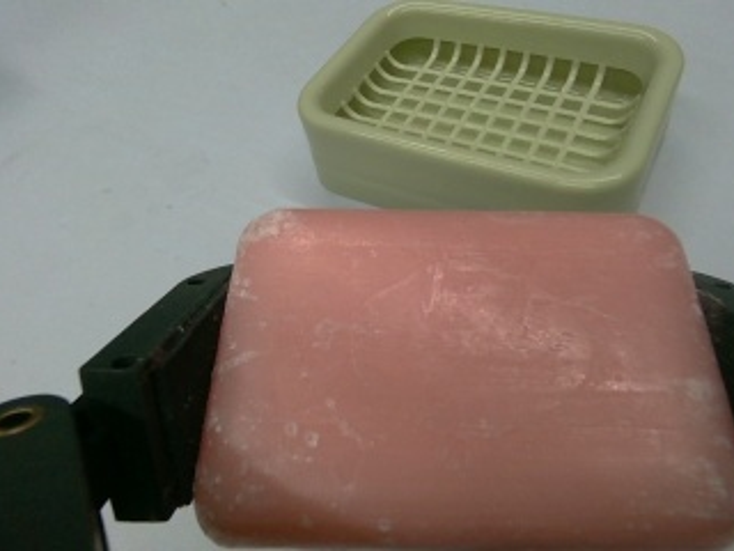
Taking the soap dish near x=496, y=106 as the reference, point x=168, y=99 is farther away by 76 millimetres.
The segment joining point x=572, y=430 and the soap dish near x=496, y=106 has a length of 153 millimetres.
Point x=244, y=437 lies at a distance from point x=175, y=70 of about 266 millimetres.
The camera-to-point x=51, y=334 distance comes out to 191 millimetres.
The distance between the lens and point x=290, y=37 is 273 millimetres.
